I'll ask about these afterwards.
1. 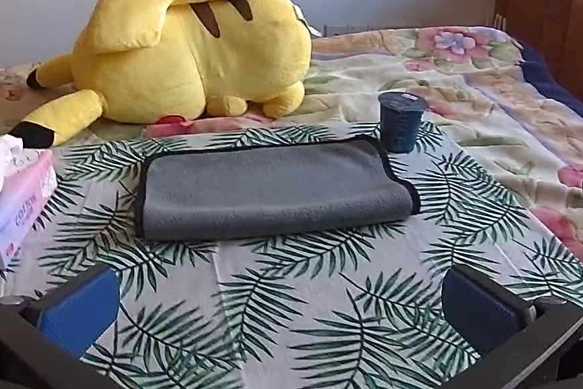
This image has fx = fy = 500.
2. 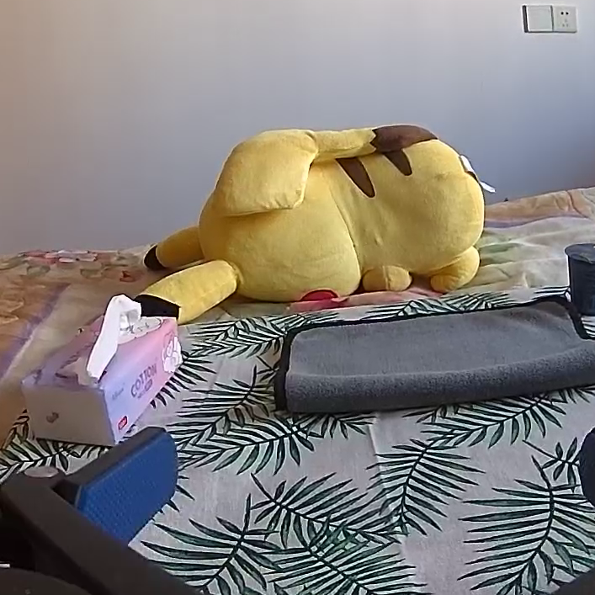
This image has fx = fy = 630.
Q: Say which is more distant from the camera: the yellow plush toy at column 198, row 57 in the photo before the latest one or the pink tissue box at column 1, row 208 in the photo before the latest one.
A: Looks like the yellow plush toy.
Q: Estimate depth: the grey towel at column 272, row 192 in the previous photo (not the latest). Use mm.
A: It's roughly 538 mm from the lens.
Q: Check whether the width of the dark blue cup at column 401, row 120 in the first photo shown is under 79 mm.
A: yes
